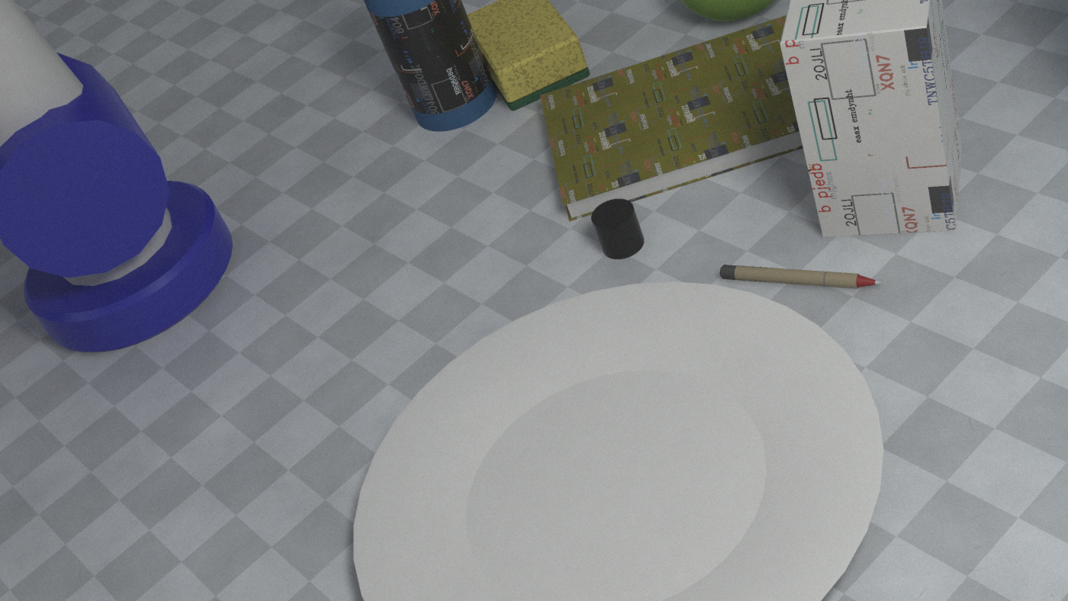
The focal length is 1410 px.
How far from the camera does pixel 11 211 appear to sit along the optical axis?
0.82 m

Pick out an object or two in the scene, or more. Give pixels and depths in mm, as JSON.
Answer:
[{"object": "sponge", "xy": [528, 49], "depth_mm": 943}, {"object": "pen", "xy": [796, 277], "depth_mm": 746}]

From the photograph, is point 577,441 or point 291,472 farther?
point 291,472

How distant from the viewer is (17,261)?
3.305 feet

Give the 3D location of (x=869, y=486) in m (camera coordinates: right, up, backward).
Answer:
(0.148, -0.082, -0.625)

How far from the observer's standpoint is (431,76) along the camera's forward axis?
93.2cm

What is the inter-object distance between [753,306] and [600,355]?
3.30 inches

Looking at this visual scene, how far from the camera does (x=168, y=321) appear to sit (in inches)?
34.90

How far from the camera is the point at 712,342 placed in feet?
2.38

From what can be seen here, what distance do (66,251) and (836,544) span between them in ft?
1.61

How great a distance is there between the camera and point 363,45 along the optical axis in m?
1.08

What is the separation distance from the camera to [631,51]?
0.96 metres

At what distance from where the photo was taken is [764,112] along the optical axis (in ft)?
2.78

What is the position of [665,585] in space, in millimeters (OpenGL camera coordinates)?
(59, -127, -632)

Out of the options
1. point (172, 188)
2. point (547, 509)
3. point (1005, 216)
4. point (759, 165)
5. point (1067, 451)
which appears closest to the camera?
point (1067, 451)

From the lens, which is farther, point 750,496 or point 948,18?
point 948,18

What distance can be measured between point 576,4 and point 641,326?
366 mm

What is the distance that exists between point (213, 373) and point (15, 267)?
0.24m
